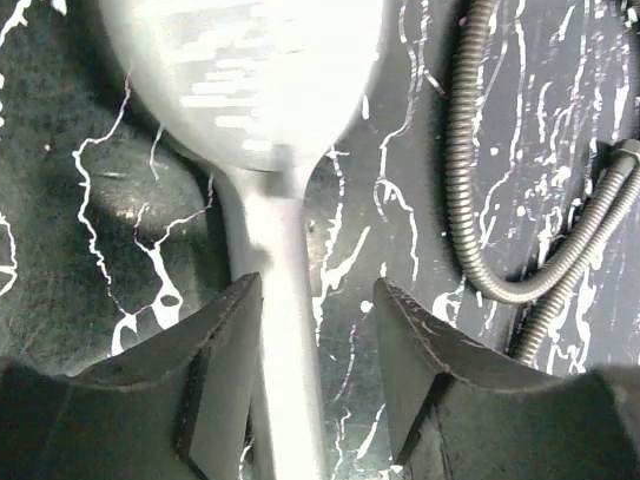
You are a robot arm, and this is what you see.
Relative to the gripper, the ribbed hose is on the right.
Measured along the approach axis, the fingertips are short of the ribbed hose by 7 inches.
